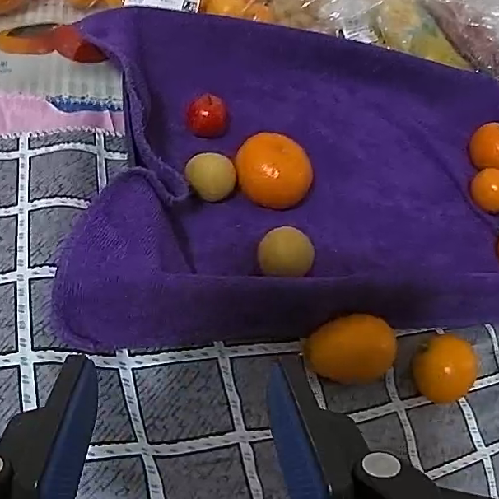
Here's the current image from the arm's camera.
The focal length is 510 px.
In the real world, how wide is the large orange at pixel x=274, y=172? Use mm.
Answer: roughly 40 millimetres
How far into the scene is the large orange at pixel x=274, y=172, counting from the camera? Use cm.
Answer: roughly 25 centimetres
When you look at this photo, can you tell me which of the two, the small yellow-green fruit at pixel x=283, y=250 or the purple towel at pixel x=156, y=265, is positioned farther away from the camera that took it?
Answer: the small yellow-green fruit
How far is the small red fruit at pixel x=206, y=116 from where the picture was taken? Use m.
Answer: roughly 0.28 metres
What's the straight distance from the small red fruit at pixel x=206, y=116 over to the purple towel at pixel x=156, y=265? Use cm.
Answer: roughly 12 centimetres
